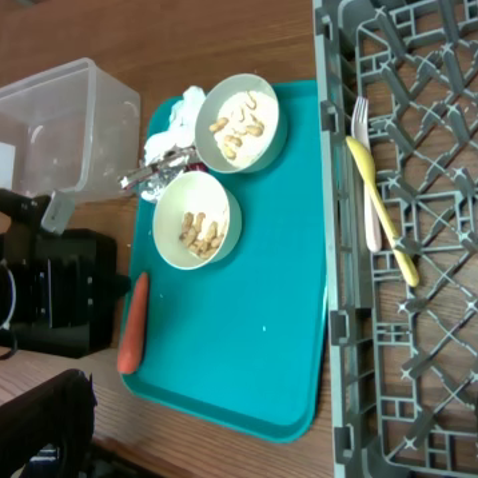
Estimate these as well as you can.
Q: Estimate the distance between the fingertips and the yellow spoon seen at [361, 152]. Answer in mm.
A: about 347 millimeters
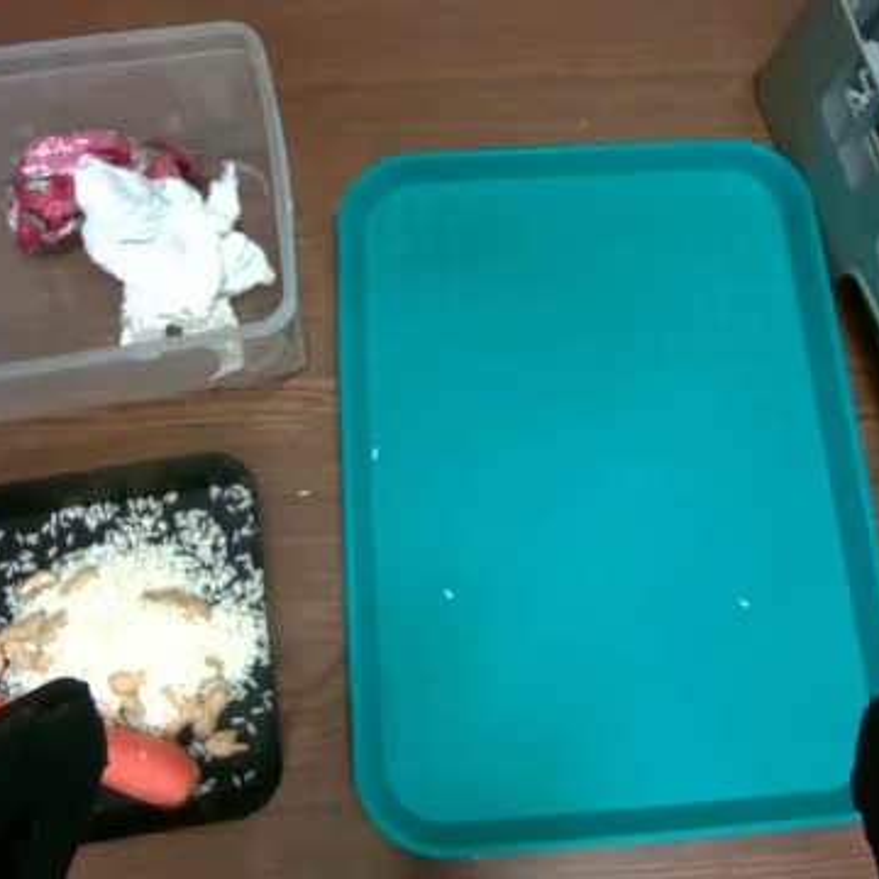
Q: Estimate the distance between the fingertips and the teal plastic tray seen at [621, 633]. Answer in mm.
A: about 370 millimeters
